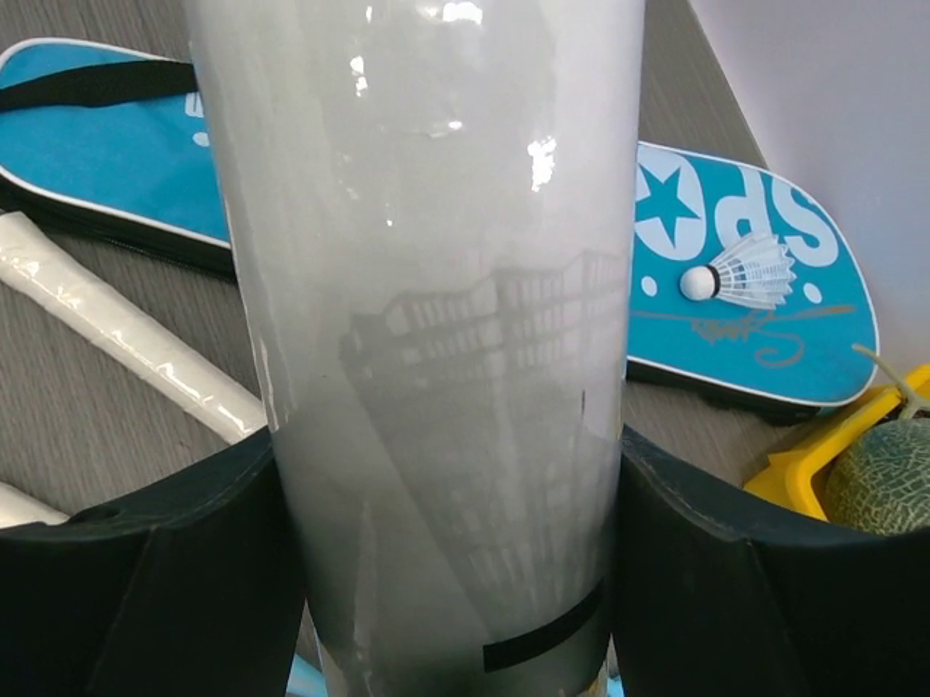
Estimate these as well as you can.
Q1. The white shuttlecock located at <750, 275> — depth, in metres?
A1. 0.432m

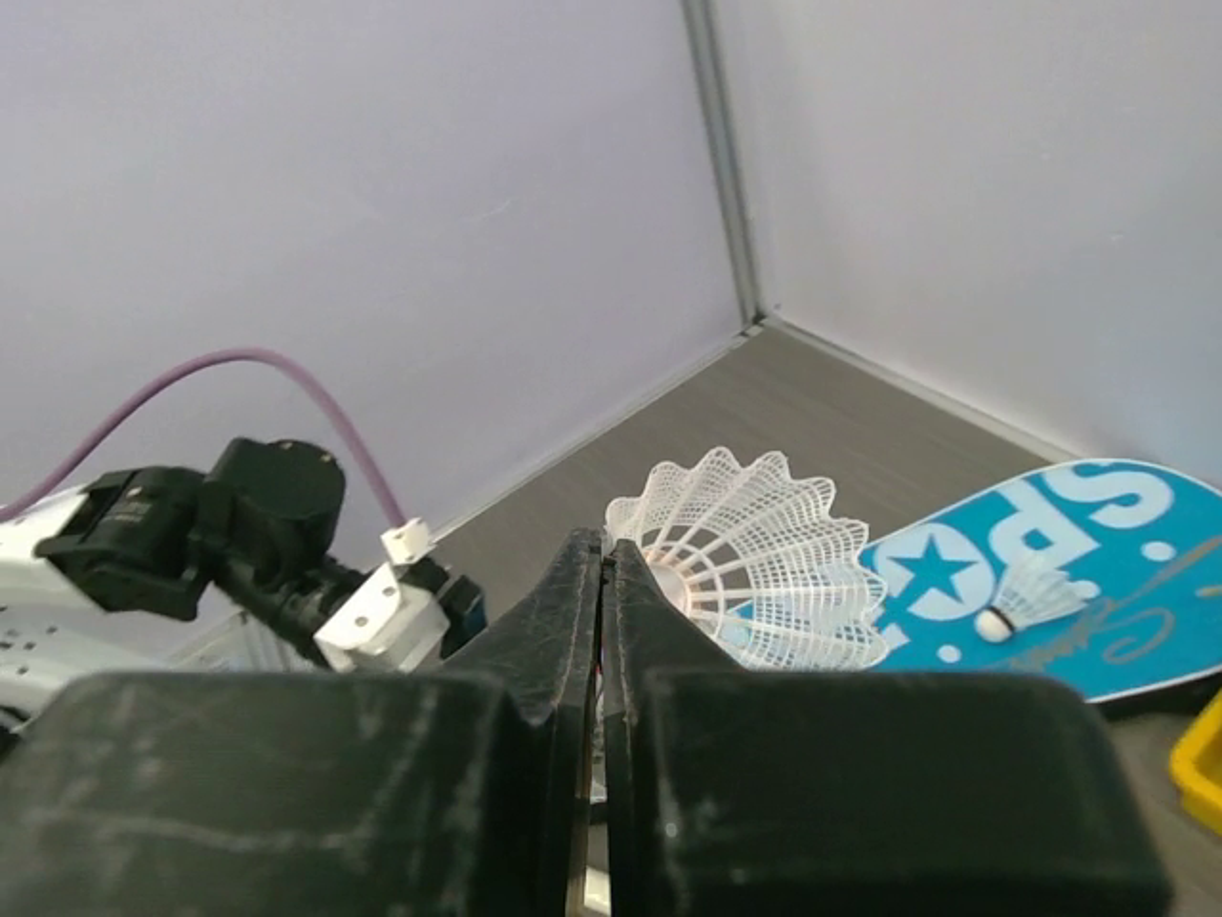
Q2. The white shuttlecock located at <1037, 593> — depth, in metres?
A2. 0.595m

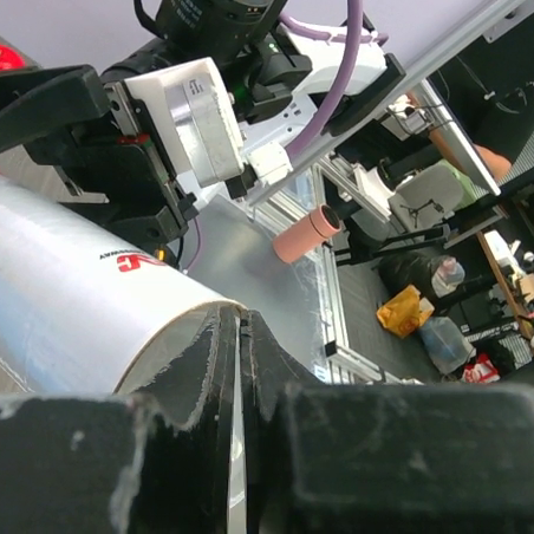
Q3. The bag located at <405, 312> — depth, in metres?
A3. 3.353m

